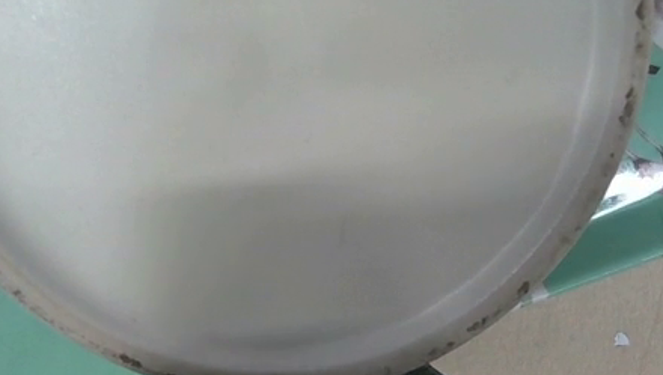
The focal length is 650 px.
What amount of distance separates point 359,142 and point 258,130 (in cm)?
1.3

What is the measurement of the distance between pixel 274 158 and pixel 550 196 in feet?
0.121

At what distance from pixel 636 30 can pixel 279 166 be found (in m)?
0.049

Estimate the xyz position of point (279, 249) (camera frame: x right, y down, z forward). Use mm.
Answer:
(-7, 8, 85)

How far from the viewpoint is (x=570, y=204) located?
0.086 m

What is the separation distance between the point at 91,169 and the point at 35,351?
6.27 inches

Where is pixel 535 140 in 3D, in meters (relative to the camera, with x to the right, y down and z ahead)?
(0.027, -0.006, 0.084)

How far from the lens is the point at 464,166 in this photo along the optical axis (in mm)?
84

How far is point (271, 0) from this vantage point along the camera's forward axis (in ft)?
0.262

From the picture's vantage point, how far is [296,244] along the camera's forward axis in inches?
3.36

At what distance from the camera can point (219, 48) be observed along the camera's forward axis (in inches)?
3.17

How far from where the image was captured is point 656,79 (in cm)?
19.4

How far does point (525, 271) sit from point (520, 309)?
0.139m

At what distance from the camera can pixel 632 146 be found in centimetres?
19.9

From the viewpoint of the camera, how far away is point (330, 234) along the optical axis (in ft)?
0.280

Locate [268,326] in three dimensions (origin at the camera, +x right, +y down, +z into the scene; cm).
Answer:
(-0.8, 1.9, 8.8)

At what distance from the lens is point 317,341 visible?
88 millimetres

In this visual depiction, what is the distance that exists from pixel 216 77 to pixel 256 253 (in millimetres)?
23
